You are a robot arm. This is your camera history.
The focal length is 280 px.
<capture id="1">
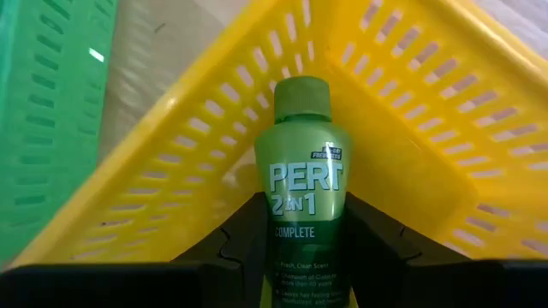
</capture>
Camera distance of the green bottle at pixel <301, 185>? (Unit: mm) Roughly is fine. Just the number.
83

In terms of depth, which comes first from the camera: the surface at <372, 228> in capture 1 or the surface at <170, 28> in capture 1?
surface at <372, 228> in capture 1

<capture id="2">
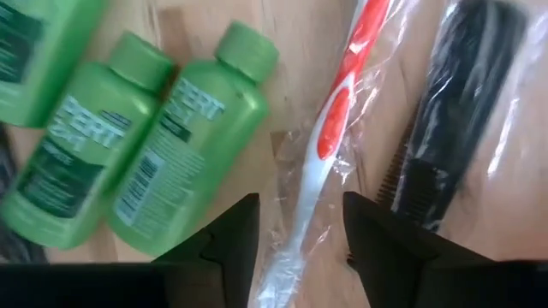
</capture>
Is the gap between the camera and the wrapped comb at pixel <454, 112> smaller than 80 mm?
No.

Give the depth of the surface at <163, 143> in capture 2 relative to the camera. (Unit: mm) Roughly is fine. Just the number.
103

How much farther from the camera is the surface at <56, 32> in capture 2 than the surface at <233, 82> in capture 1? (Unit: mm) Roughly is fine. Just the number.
26

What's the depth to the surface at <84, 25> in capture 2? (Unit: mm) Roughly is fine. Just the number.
122

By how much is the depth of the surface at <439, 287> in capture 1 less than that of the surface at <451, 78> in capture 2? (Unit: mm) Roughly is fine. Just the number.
66

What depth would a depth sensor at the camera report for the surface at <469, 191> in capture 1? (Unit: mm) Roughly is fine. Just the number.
119

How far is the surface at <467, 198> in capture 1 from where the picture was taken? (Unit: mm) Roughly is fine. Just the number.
119

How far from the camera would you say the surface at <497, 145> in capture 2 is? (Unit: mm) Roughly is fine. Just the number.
116

